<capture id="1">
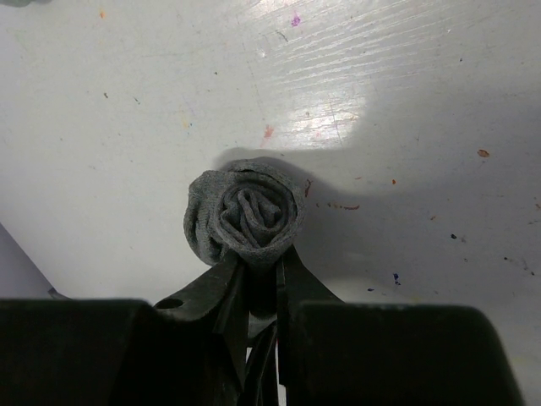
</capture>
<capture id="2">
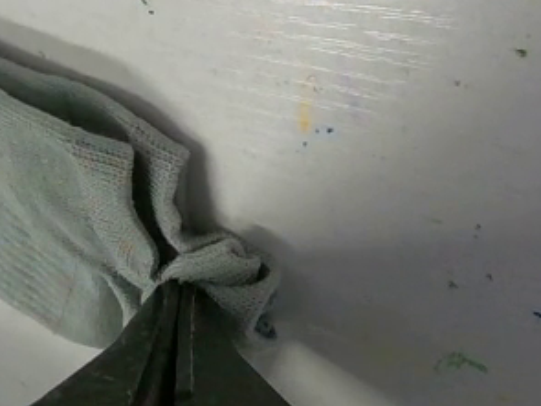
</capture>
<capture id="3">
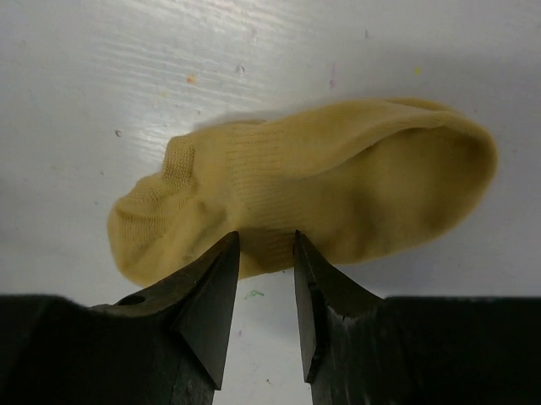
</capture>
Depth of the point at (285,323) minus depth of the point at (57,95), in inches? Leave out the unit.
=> 1.3
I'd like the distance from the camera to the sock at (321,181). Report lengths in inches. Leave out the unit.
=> 5.4
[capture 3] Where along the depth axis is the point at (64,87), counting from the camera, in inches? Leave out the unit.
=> 5.7
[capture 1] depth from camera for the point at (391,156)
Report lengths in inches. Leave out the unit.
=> 4.3
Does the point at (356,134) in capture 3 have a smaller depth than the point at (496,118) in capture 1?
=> No
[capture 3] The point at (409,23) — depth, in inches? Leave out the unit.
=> 4.7
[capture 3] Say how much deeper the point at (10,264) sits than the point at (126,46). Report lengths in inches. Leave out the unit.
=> 2.1
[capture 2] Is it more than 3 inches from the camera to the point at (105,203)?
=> Yes
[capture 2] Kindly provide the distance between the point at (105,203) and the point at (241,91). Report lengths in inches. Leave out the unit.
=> 1.6
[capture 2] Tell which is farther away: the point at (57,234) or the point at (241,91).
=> point at (57,234)
